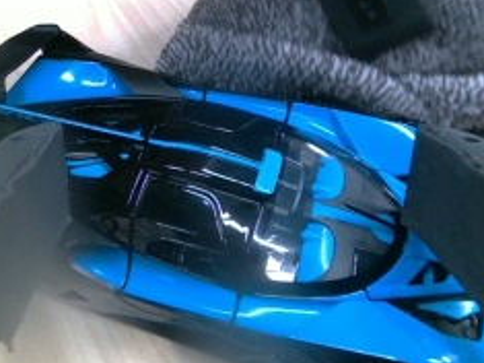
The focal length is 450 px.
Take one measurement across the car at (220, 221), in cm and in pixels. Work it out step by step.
Physical size ~ 5.9 cm
Endpoints: (192, 328), (255, 97)
Size in pixels = sqrt((255 - 192)**2 + (328 - 97)**2) = 239 px
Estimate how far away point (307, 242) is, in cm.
9.4
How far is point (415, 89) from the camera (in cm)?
12.2
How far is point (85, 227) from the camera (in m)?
0.099
